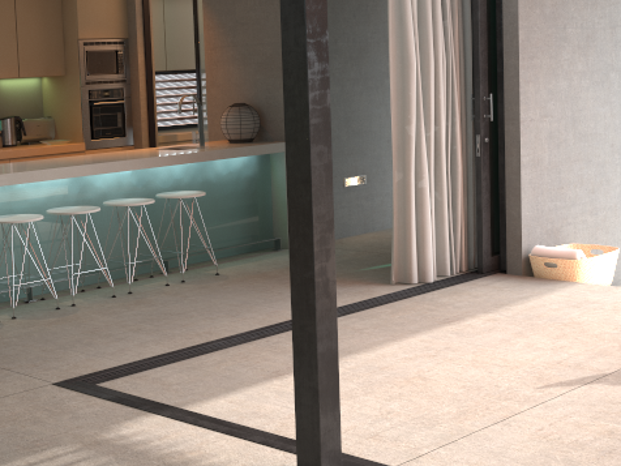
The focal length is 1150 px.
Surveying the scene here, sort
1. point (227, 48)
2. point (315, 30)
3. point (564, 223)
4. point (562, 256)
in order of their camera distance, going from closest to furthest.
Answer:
1. point (315, 30)
2. point (562, 256)
3. point (564, 223)
4. point (227, 48)

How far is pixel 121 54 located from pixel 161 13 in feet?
2.79

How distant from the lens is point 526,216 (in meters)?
8.37

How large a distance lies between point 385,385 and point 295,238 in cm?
162

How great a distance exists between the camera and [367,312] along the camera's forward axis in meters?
7.31

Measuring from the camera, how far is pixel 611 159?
30.4ft

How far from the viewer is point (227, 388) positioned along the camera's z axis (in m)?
5.68

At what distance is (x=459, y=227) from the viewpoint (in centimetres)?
838

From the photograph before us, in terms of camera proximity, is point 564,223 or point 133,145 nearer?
point 564,223

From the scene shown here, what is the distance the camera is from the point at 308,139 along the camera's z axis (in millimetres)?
4189

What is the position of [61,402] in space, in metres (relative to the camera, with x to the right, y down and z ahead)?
(-1.18, 0.81, 5.41)

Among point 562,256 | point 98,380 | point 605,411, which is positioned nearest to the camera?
point 605,411

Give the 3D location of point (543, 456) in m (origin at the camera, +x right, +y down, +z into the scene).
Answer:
(0.90, 0.87, 4.66)

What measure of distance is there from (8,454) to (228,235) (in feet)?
16.0

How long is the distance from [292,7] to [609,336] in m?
3.26

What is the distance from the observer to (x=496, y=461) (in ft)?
15.1

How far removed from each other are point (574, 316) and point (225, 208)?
3.29m

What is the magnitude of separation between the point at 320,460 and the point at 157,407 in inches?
46.8

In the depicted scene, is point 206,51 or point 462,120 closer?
point 462,120

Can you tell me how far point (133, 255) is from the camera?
28.5ft

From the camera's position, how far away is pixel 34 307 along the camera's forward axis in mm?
7615

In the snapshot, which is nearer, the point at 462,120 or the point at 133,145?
the point at 462,120

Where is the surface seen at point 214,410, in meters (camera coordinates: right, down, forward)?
(-0.44, 0.82, 5.32)
